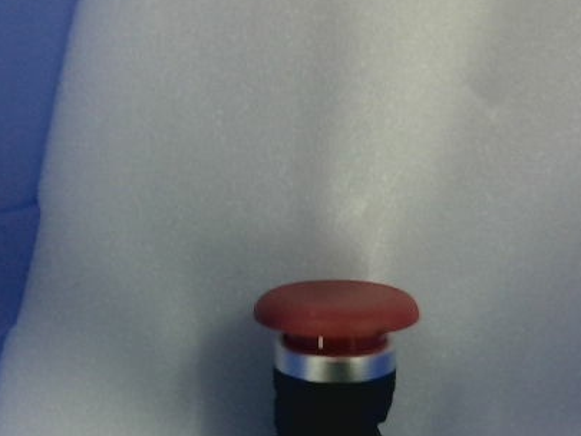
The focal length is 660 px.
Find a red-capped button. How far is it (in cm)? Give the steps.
Pixel: (323, 317)
Edge pixels: (256, 316), (418, 316)
Size in the image = 418 - 256 = 162 px
Actual size ≈ 3.8 cm
Distance = focal length × actual size / size in the image = 660 × 3.8 / 162 = 15.5 cm
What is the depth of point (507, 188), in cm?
18.2
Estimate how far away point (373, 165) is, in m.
0.18
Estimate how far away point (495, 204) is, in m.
0.18
